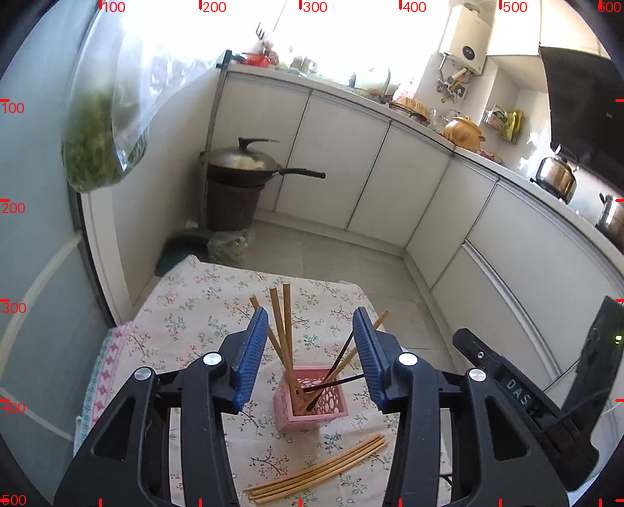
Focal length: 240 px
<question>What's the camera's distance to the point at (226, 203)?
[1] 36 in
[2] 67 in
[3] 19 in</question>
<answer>1</answer>
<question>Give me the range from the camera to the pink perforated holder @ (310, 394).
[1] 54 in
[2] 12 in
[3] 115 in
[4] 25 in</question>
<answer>2</answer>
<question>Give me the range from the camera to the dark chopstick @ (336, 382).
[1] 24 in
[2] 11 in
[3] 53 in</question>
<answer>2</answer>
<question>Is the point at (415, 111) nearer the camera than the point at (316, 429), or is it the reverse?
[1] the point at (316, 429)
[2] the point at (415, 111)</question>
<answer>1</answer>
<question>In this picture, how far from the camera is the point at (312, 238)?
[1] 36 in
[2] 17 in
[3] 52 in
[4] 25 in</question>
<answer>3</answer>
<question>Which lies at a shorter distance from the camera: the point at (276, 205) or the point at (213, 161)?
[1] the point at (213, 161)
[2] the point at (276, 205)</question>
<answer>1</answer>
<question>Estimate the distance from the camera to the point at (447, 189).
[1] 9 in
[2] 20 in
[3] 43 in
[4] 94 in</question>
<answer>3</answer>
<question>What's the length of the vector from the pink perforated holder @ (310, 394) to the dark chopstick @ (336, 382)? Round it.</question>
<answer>2 in</answer>
